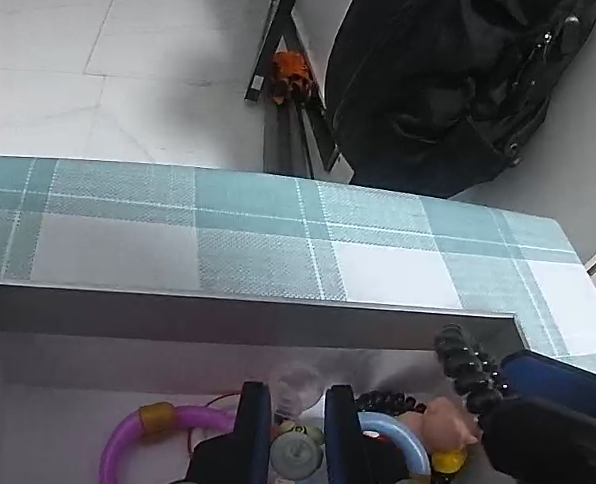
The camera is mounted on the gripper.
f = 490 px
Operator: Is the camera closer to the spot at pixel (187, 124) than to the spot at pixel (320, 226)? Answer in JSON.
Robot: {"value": false}
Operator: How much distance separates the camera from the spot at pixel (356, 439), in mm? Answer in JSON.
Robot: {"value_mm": 92}
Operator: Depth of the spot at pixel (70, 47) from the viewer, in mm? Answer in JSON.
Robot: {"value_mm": 1052}
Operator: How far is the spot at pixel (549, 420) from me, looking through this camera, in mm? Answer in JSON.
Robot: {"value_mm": 90}
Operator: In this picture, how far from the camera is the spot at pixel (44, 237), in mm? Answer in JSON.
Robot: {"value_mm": 195}
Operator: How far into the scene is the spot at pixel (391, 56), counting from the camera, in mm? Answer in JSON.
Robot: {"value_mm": 462}
